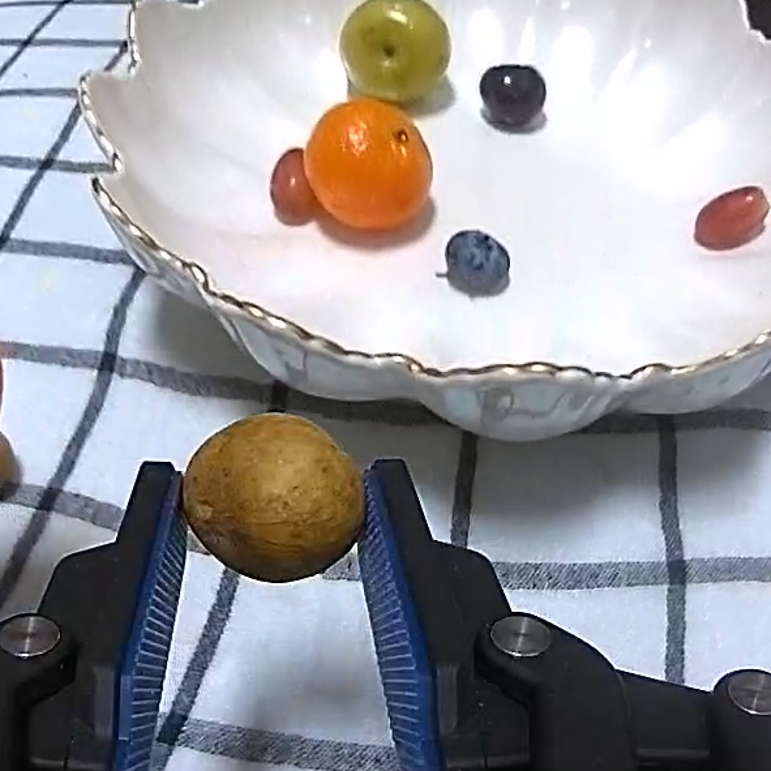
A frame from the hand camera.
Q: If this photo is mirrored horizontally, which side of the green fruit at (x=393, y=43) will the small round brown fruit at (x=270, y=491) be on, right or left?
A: right
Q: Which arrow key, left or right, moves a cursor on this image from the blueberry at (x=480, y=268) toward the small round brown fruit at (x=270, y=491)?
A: left
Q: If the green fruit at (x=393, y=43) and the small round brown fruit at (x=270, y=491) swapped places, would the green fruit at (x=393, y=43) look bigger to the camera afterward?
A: yes
